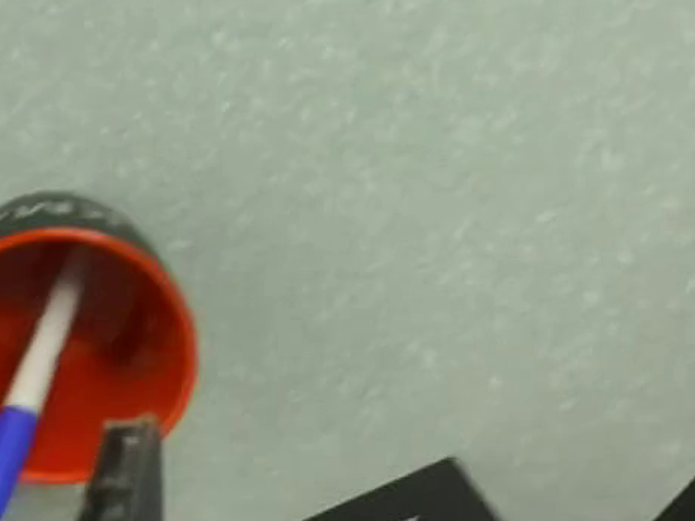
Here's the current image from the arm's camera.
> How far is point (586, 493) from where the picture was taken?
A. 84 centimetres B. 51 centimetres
B.
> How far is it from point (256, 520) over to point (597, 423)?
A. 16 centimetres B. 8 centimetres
A.
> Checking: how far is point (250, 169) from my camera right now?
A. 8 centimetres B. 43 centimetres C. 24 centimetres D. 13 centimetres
B.
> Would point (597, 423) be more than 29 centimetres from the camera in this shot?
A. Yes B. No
A.
